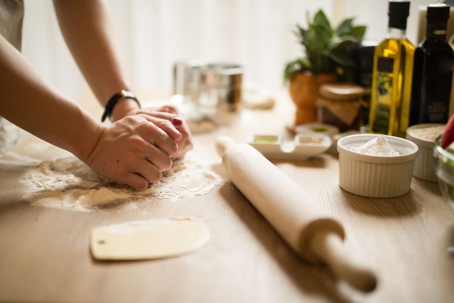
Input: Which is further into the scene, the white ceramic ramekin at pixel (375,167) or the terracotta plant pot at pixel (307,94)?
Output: terracotta plant pot
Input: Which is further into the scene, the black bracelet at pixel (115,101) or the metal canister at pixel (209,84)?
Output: metal canister
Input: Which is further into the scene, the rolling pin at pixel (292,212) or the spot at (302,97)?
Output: spot at (302,97)
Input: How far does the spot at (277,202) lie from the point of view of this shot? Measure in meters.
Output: 0.721
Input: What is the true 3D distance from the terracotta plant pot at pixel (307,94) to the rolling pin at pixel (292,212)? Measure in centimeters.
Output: 41.3
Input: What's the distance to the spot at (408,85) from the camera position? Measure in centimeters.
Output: 91.1
